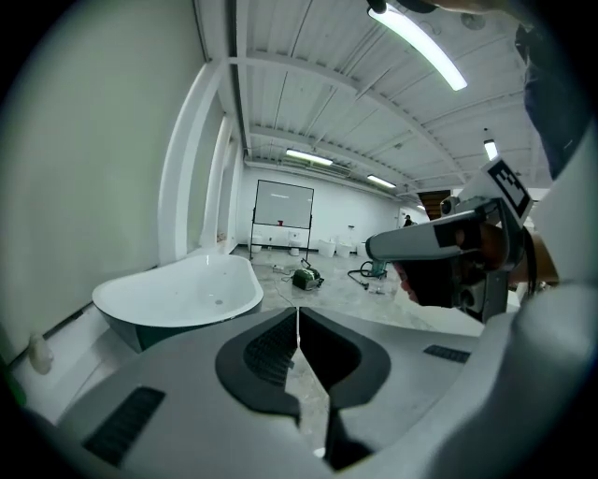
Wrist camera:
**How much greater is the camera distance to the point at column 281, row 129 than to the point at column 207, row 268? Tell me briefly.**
Roughly 140 cm farther from the camera.

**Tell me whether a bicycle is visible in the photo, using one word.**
No

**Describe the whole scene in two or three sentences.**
A wide fisheye view shows a gripper with dark jaws in the foreground of a large white room with bright ceiling lights. A white bathtub with a dark exterior stands on the left, and another handheld device with a black-and-white marker is on the right. Further back, there is a framed board on a stand, a green machine on the floor and several white fixtures along the wall.

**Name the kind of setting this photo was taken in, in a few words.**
A large white indoor room

